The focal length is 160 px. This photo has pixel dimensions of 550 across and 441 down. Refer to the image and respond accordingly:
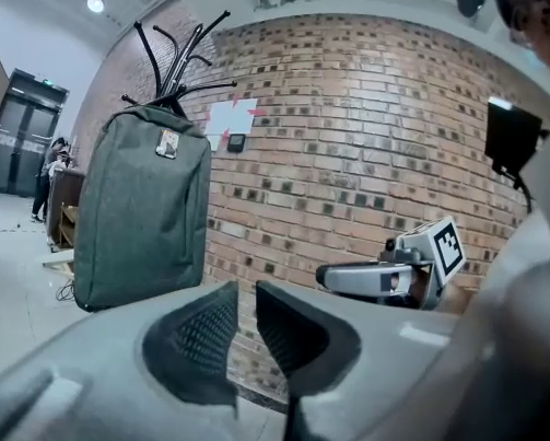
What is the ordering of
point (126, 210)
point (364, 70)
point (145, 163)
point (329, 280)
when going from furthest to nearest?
point (364, 70) → point (145, 163) → point (126, 210) → point (329, 280)

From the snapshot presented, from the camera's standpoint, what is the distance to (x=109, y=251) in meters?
0.20

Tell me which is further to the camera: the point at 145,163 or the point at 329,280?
the point at 145,163

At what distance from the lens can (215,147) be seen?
79.2cm

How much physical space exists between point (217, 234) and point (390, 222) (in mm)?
770

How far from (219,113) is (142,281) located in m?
0.91

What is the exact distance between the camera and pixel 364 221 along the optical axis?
627 mm

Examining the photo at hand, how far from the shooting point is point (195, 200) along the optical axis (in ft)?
1.15

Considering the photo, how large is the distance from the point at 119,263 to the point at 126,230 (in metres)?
0.06

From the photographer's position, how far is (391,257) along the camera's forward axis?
0.653ft

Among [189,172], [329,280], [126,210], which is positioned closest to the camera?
[329,280]

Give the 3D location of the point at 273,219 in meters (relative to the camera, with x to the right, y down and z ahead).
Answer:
(-0.004, -0.004, 0.714)

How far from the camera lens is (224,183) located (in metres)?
0.78

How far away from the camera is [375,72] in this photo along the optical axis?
0.58 metres

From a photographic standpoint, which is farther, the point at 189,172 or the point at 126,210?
the point at 189,172

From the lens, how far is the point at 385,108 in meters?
0.58

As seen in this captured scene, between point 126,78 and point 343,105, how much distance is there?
2712 mm

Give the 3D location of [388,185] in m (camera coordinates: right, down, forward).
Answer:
(0.459, -0.131, 0.600)

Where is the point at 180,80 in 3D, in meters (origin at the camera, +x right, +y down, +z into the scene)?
(-0.704, -1.092, 0.892)

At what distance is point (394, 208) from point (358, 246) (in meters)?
0.21

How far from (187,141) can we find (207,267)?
2.168 ft

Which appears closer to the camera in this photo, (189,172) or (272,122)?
(189,172)

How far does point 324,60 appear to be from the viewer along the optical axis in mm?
636
